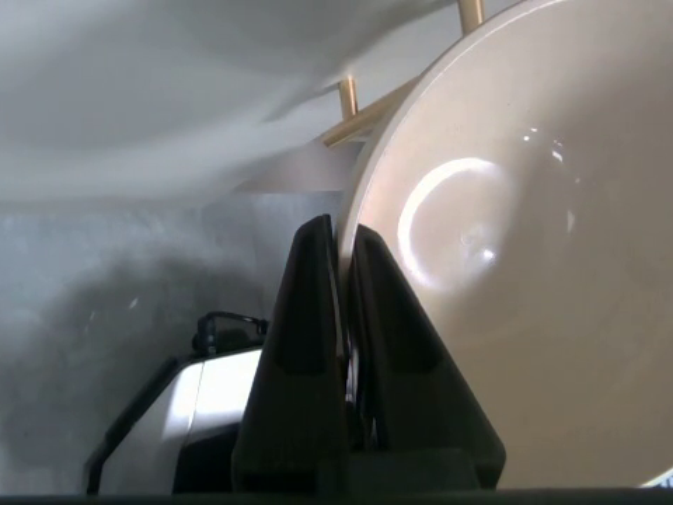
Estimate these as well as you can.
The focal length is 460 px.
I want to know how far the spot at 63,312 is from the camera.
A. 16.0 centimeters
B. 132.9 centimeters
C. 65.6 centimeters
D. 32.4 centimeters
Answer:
C.
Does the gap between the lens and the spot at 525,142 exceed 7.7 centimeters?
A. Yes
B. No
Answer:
A.
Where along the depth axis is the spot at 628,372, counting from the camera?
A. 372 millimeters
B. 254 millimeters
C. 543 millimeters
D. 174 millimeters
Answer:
D.
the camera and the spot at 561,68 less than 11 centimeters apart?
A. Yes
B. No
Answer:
B.
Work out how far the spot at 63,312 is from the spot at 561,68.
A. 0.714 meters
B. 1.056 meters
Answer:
A.
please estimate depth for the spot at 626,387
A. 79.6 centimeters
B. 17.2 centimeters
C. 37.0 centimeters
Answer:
B.
